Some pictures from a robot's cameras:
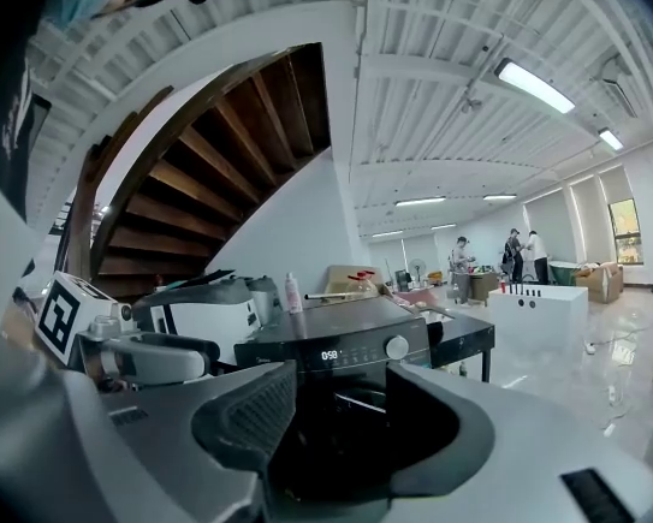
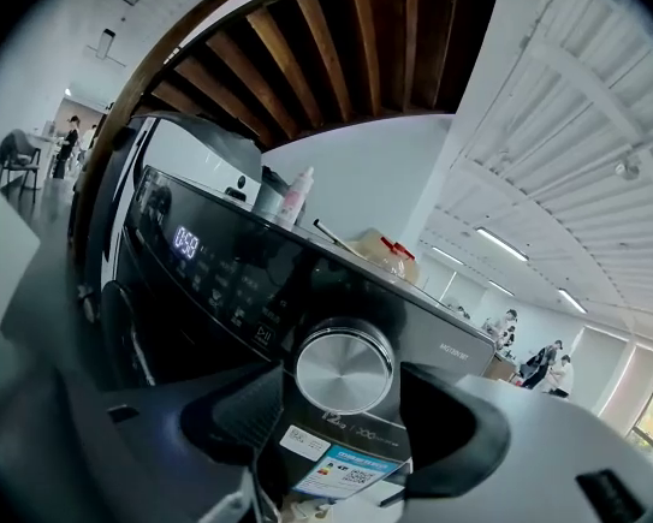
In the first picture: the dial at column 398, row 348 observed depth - 0.43 m
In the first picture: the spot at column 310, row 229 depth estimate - 1.99 m
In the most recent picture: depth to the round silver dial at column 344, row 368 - 0.10 m
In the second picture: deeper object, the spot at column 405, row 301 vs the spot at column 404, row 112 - the spot at column 404, row 112
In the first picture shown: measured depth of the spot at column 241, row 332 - 0.78 m
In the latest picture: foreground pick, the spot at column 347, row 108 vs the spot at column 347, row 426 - the spot at column 347, row 426
